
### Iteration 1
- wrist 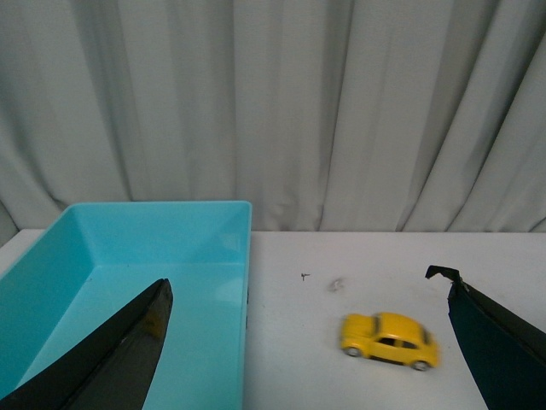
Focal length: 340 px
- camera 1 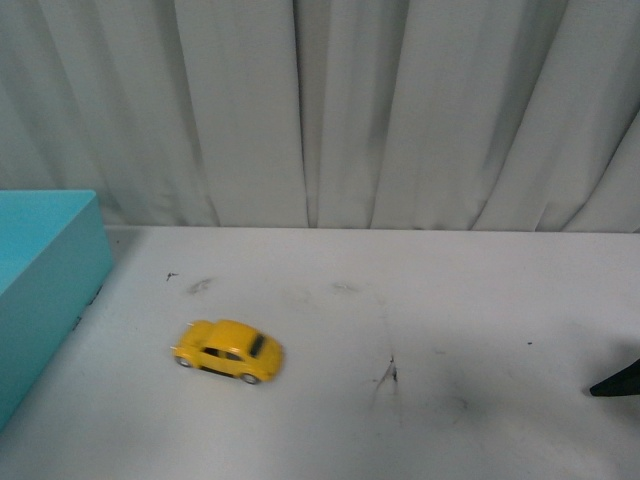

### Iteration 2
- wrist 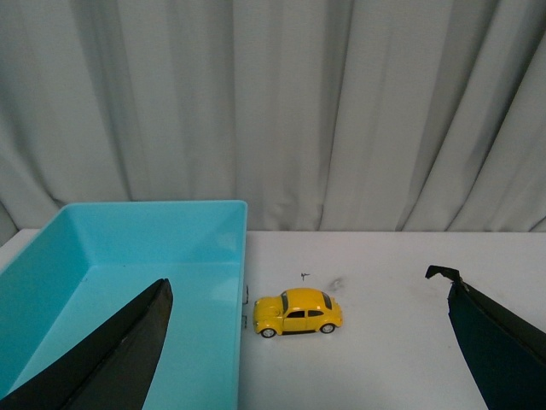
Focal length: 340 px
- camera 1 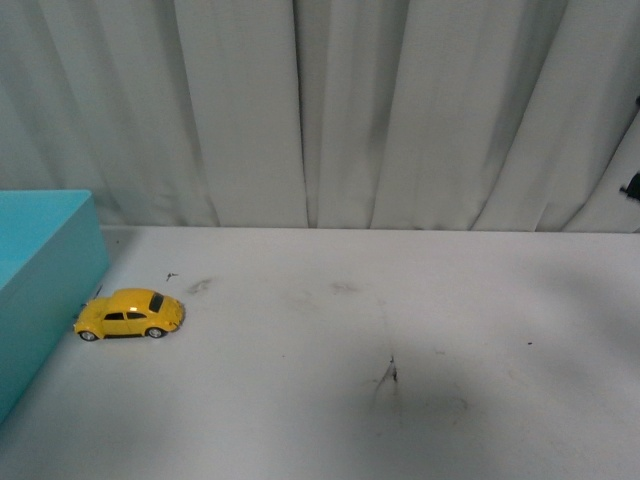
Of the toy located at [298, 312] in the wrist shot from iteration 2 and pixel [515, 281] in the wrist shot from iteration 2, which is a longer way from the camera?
pixel [515, 281] in the wrist shot from iteration 2
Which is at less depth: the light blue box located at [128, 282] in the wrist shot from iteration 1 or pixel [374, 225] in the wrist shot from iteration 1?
the light blue box located at [128, 282] in the wrist shot from iteration 1
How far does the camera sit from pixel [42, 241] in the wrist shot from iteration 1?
approximately 38.5 cm
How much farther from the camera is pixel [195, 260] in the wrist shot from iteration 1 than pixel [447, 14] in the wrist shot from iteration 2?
12.0 cm
